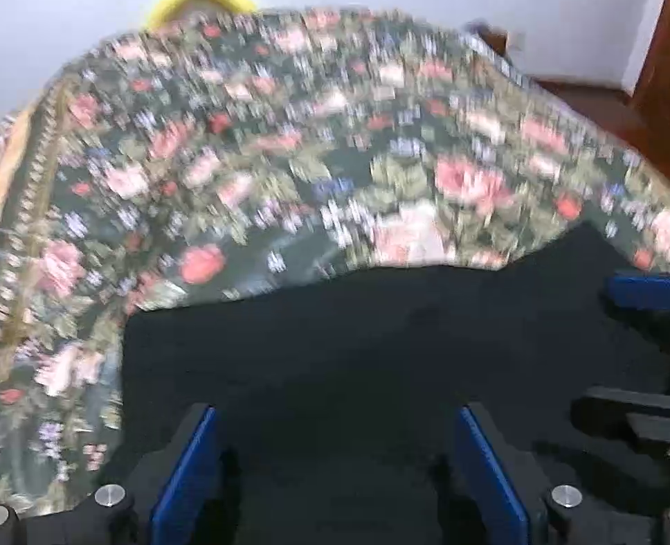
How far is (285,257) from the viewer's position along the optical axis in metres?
0.25

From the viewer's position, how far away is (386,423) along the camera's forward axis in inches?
6.16

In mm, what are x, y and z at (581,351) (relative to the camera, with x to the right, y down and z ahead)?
(114, 35, 170)

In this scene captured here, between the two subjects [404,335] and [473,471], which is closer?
[473,471]

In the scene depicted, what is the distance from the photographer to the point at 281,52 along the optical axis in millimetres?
606

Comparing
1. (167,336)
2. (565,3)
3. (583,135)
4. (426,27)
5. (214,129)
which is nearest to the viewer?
(167,336)

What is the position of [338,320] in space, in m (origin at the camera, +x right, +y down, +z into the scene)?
(0.002, 0.023, 0.203)

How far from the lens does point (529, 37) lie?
1.54 meters

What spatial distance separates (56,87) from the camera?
496 mm

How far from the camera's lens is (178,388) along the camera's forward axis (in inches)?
7.09

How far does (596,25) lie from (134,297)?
2261 millimetres

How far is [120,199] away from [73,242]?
7.8cm

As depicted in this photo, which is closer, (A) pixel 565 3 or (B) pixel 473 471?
(B) pixel 473 471

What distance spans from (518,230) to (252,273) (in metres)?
0.17

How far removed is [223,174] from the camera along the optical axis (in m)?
0.32

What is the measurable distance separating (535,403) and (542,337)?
0.117 ft

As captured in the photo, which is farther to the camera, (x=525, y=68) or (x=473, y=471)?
(x=525, y=68)

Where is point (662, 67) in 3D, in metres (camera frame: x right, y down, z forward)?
(1.667, -1.099, 1.516)

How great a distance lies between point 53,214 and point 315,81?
0.40 metres

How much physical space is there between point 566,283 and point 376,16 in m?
0.62

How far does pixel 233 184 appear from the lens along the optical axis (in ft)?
0.99

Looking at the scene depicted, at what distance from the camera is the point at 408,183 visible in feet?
0.90

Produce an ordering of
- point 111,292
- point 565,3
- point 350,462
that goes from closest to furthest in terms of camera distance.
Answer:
point 350,462, point 111,292, point 565,3
